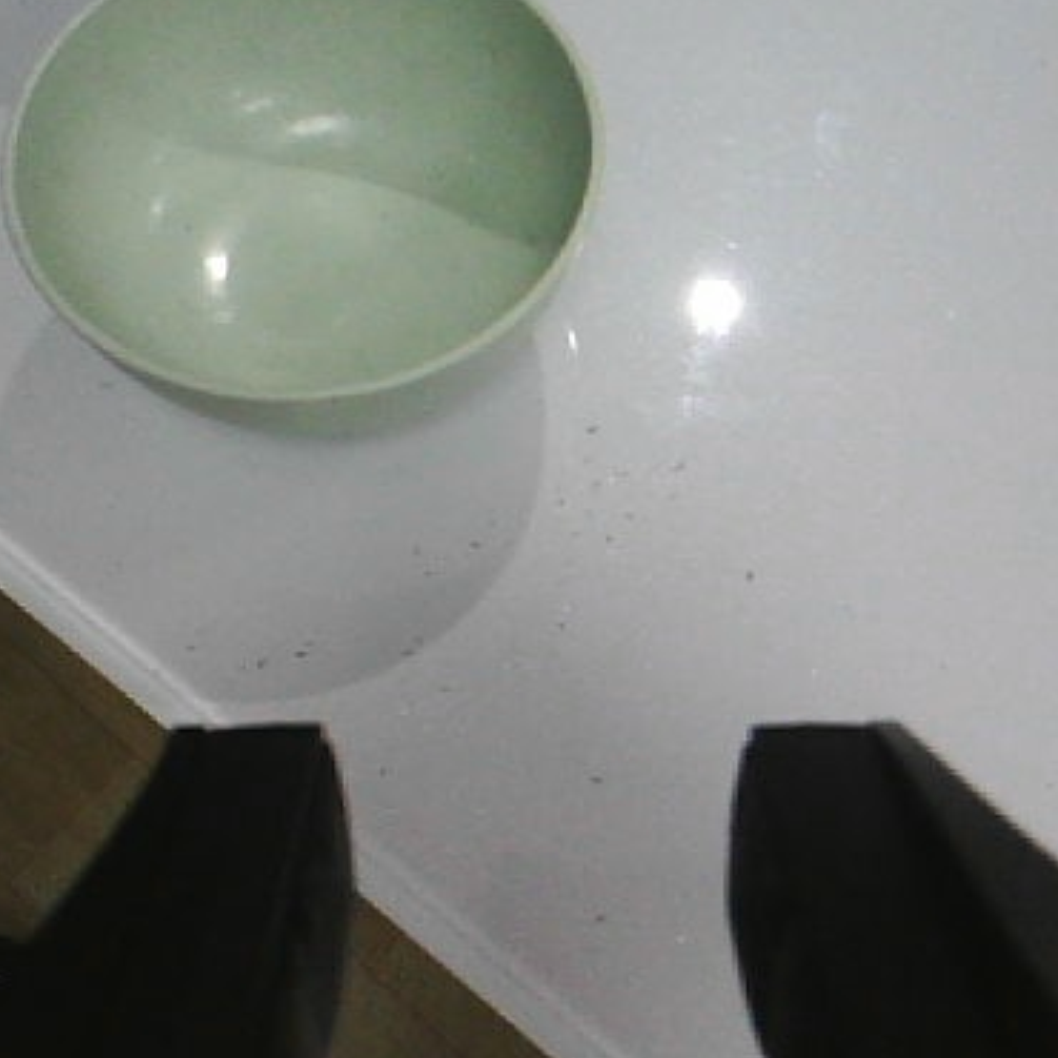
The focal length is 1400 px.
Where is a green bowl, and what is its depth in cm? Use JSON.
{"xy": [301, 158], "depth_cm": 36.5}
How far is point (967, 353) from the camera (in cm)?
36.4
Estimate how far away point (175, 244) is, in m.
0.349
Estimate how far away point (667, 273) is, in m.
0.374
